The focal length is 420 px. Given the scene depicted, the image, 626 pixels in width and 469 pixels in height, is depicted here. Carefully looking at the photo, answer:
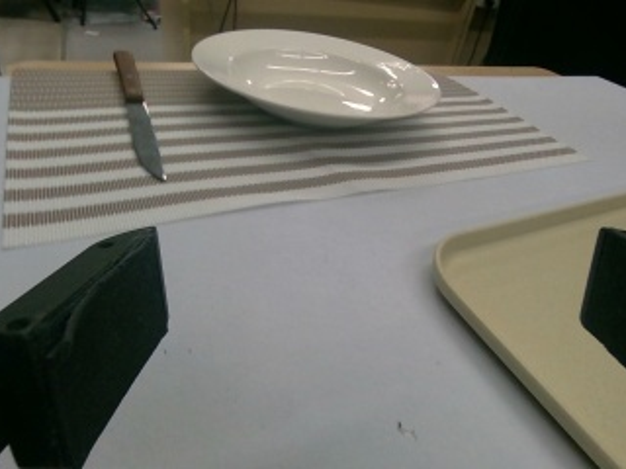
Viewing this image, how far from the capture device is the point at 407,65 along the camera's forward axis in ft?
1.366

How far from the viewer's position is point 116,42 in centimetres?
242.9

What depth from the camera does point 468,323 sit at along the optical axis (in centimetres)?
18.7

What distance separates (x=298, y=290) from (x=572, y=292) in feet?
0.490

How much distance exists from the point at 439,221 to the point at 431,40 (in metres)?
1.826

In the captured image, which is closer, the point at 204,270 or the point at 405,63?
the point at 204,270

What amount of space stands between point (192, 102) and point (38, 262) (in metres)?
0.203

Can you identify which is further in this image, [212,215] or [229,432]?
[212,215]

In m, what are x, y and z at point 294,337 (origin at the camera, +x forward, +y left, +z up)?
(0.179, 0.008, -0.043)

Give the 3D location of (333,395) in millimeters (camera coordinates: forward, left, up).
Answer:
(161, -8, -61)

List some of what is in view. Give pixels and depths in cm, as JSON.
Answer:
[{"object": "plate", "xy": [315, 71], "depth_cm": 42.2}]

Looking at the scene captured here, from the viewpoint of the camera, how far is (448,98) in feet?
1.502

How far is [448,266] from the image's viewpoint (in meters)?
0.225

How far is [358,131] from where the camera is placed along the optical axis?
1.155ft

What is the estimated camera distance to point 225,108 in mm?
353

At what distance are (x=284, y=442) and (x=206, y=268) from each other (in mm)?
91

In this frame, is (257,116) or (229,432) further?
(257,116)

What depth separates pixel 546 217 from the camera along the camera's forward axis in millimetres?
264
